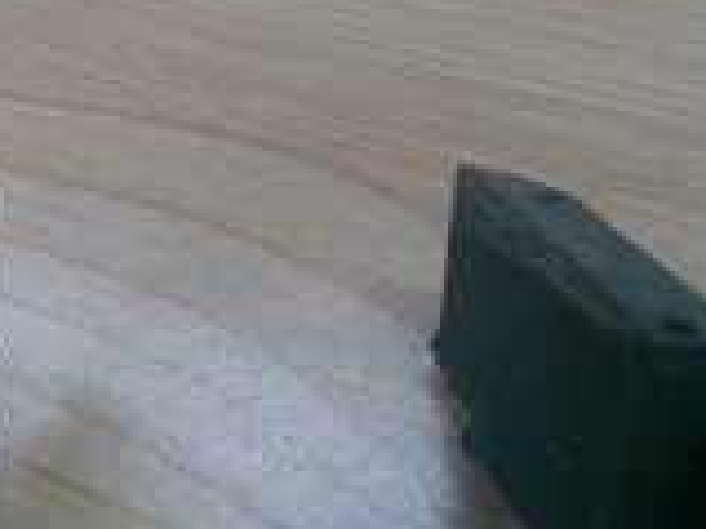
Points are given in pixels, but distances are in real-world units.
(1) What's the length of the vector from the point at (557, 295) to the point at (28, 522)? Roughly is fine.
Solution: Just about 64 mm.
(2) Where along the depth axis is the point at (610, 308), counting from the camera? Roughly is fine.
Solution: Roughly 75 mm from the viewpoint.
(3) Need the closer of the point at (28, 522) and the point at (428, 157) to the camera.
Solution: Going with the point at (28, 522).
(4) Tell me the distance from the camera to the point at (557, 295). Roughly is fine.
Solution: Looks like 79 mm.
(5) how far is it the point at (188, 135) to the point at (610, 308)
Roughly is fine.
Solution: approx 73 mm
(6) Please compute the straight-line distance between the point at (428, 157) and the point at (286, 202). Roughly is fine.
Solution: Around 19 mm.
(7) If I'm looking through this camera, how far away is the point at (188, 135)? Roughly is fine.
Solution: Approximately 132 mm.
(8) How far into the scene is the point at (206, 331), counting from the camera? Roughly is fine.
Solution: 118 mm.
